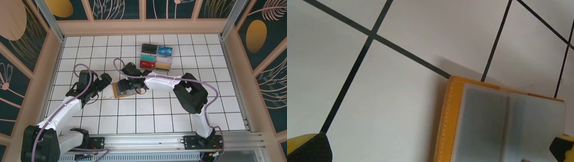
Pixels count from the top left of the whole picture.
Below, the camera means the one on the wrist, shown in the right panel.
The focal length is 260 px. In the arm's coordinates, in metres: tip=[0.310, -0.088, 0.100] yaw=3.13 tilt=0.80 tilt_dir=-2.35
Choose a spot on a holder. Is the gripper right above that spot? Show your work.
Holder: pixel (498, 150)
Where the gripper would land: (372, 115)
Offset right in the image ≈ 0.100 m
Offset up in the image ≈ -0.036 m
Image right, in the arm's axes = (cos(yaw), sin(yaw)) = (cos(3.13), sin(3.13)) = (-1.000, 0.012)
Image up, in the arm's axes = (-sin(yaw), cos(yaw)) = (-0.012, -1.000)
Move = offset right · image right + offset up · image up = 0.100 · (-1.000, 0.012) + (-0.036) · (-0.012, -1.000) = (-0.100, 0.037) m
Goal = tip + move = (0.310, -0.088) + (-0.100, 0.037) = (0.210, -0.051) m
Distance to move = √((-0.100)² + 0.037²) = 0.107 m
Lined up (within 0.02 m)? 0.107 ≥ 0.02, so no
